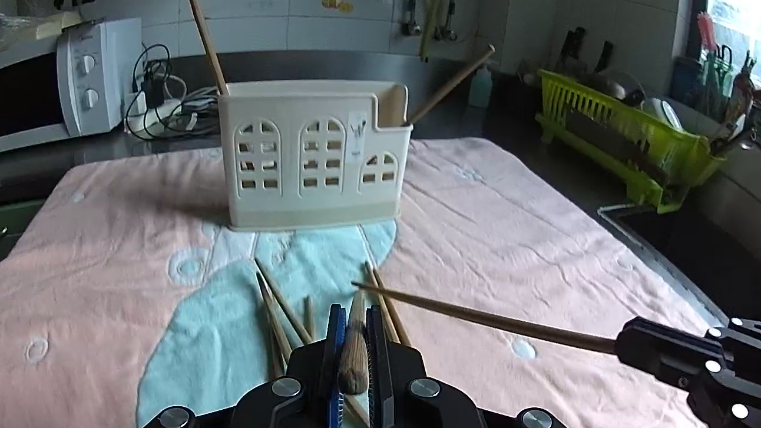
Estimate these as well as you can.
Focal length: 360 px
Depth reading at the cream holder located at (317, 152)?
around 14 inches
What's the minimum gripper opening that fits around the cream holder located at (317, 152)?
around 7 inches
